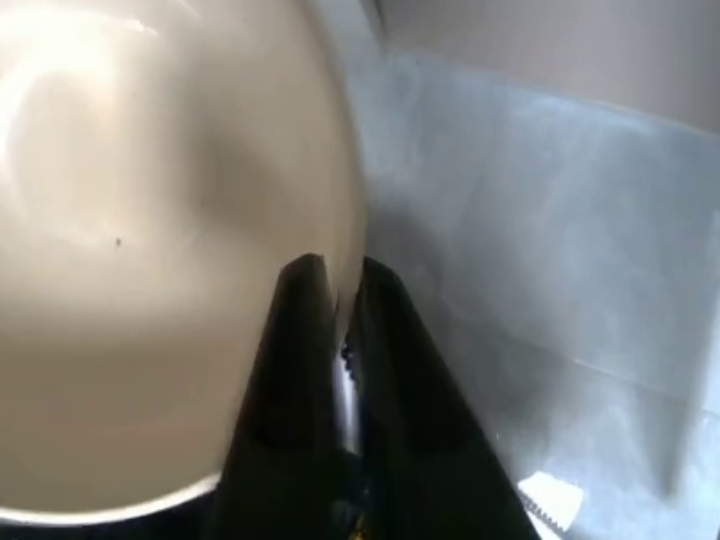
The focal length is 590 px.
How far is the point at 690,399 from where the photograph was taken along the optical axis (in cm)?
68.1

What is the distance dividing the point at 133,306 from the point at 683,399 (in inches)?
26.49

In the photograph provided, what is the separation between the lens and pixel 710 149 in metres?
0.66

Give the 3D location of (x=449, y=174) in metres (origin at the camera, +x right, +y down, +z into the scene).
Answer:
(0.101, -0.111, 0.700)

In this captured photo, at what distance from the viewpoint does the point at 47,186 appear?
178 millimetres

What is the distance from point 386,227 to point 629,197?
0.27 meters

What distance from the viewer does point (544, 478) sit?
2.372 feet

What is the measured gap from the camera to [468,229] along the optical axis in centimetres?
70.3

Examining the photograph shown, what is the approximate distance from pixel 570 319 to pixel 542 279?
55 millimetres

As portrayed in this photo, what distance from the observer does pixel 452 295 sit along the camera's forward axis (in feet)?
2.34

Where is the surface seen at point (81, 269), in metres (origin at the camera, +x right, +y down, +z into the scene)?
(-0.091, 0.000, 0.182)

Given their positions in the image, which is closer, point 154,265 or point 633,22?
point 154,265

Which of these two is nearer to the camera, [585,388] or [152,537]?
[152,537]

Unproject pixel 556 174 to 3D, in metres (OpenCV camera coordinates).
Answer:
(0.216, -0.106, 0.683)

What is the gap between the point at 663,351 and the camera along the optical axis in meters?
0.68

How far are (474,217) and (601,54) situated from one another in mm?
212

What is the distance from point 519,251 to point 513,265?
1.7 cm

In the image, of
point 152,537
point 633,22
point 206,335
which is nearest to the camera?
point 206,335

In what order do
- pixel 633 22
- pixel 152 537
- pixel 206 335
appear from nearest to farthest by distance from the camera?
1. pixel 206 335
2. pixel 152 537
3. pixel 633 22

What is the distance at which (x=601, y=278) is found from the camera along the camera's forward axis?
0.69 m

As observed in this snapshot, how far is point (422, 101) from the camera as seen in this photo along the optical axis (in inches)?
27.44

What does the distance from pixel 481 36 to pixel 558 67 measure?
7.6 cm

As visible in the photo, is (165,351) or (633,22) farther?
(633,22)
